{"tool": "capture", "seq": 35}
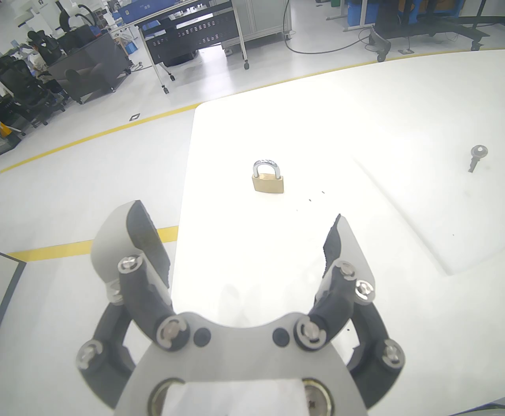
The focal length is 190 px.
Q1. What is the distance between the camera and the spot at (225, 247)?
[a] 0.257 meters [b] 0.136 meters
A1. a

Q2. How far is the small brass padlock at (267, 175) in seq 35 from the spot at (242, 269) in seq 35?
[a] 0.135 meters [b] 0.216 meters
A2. a

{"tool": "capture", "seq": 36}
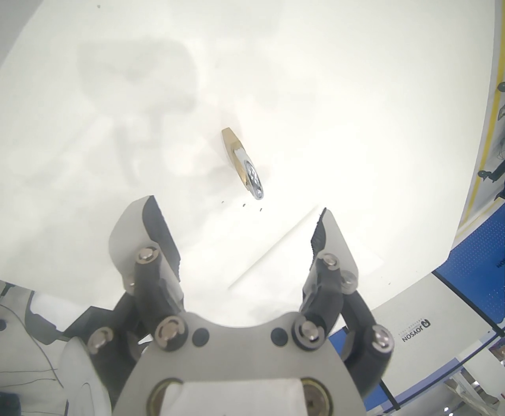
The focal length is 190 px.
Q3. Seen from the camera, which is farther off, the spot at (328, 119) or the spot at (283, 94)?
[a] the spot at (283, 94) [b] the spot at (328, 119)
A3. b

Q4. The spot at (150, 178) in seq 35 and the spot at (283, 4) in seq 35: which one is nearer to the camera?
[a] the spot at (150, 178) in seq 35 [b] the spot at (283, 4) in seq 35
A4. a

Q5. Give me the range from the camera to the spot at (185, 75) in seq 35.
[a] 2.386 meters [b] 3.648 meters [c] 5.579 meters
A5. a

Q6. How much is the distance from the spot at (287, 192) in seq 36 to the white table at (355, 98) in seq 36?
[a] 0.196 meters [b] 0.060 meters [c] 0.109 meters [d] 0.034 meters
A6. c

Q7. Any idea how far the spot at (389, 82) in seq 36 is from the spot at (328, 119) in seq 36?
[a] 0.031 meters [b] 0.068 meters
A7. b

